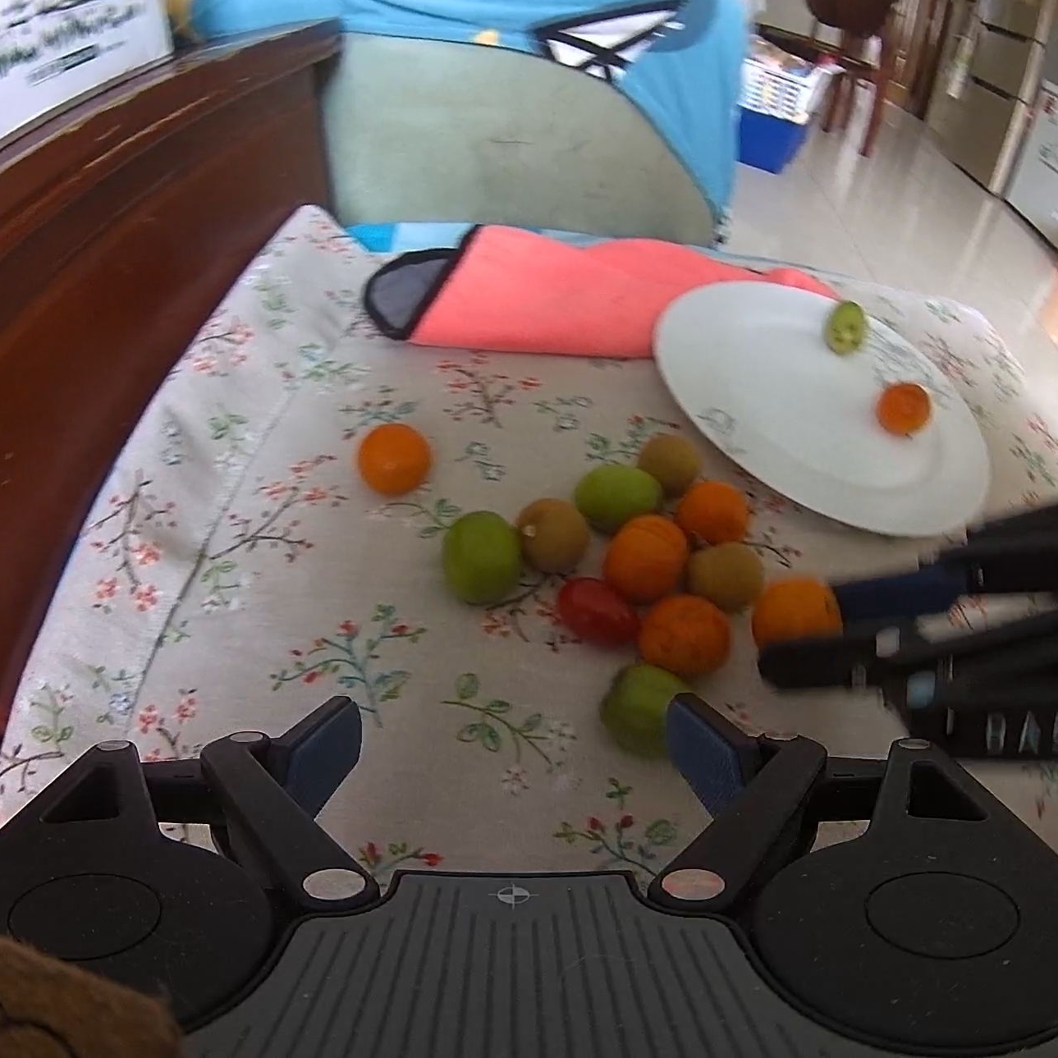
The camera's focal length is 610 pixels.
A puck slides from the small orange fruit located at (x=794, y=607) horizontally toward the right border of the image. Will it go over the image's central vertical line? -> No.
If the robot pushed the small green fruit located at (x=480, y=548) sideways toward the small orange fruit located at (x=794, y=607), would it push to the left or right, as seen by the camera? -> Right.
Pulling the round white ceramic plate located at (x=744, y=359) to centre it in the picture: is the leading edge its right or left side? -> Left.
